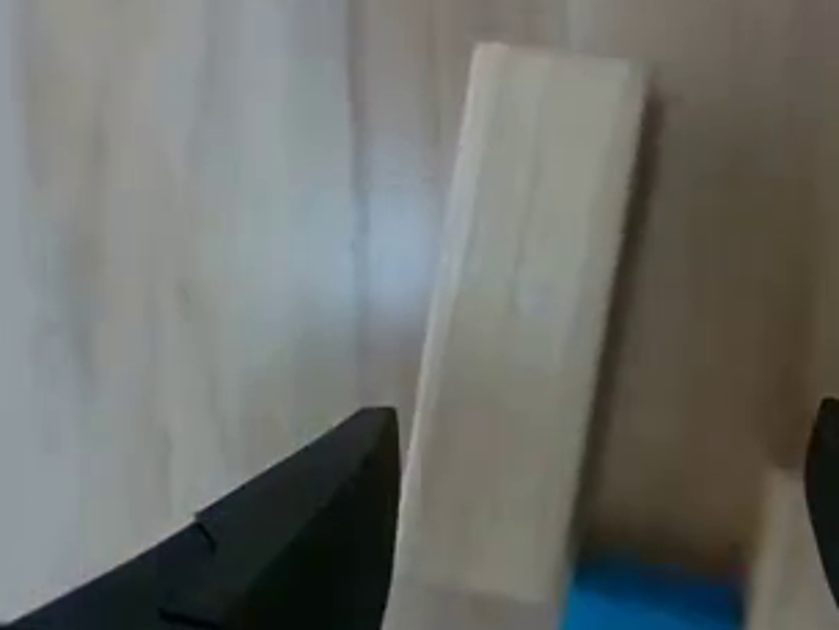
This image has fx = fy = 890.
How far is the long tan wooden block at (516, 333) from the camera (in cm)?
13.5
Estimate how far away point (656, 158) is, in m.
0.140
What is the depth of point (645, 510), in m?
0.143
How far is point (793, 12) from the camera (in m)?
0.137
